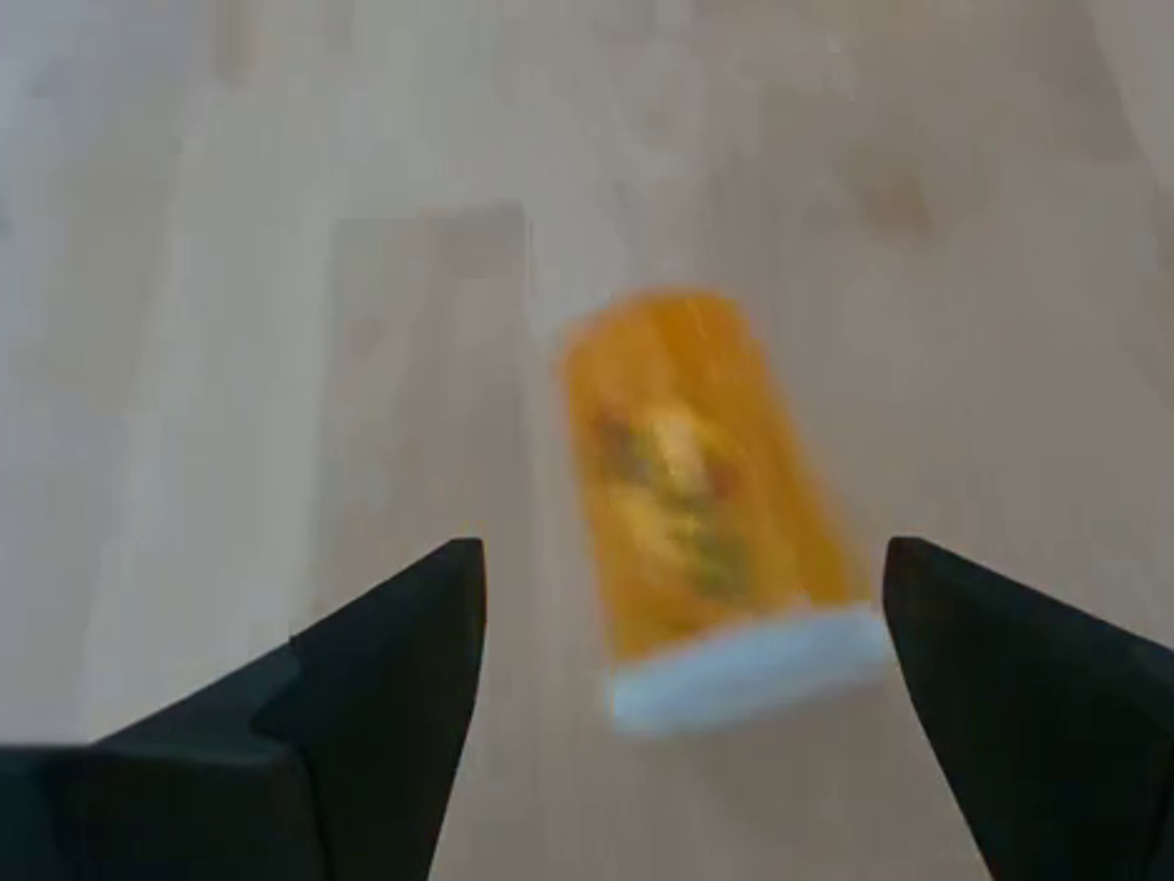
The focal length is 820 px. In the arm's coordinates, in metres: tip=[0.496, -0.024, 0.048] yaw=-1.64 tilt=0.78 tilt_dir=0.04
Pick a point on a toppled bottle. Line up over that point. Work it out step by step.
Toppled bottle: pixel (698, 503)
Where the gripper would land: (694, 602)
Offset right in the picture ≈ 0.002 m
Offset up in the picture ≈ 0.016 m
Picture right, in the arm's axes = (cos(yaw), sin(yaw)) = (cos(-1.64), sin(-1.64)) = (-0.069, -0.998)
Picture up, in the arm's axes = (-sin(yaw), cos(yaw)) = (0.998, -0.069)
Move = offset right × picture right + offset up × picture up = 0.002 × (-0.069, -0.998) + 0.016 × (0.998, -0.069) = (0.016, -0.003) m
Goal = tip + move = (0.496, -0.024) + (0.016, -0.003) = (0.512, -0.027) m
Length of the move = √(0.016² + (-0.003)²) = 0.016 m
Already lined up (within 0.02 m)? 0.016 < 0.02, so yes
